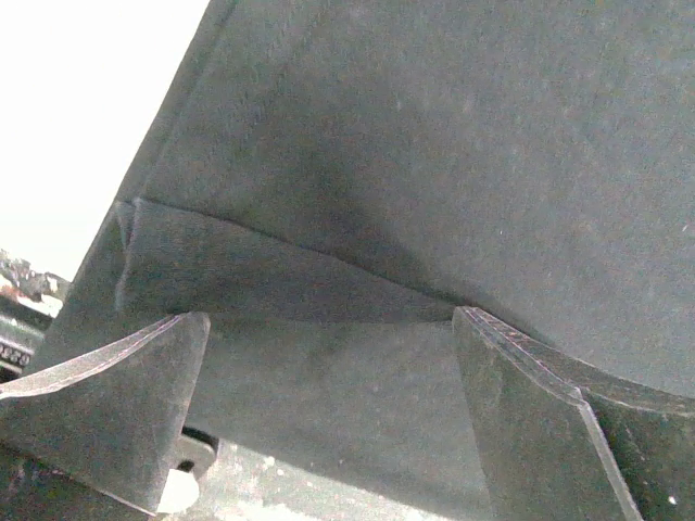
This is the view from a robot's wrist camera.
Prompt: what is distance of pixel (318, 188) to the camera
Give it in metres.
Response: Approx. 0.143 metres

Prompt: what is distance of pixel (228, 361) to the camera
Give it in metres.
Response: Approx. 0.165 metres

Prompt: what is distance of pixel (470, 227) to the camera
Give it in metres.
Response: Approx. 0.160 metres

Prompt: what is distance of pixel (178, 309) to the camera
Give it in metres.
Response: Approx. 0.149 metres

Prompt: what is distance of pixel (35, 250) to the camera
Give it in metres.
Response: Approx. 0.144 metres

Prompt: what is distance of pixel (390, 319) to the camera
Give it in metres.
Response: Approx. 0.168 metres

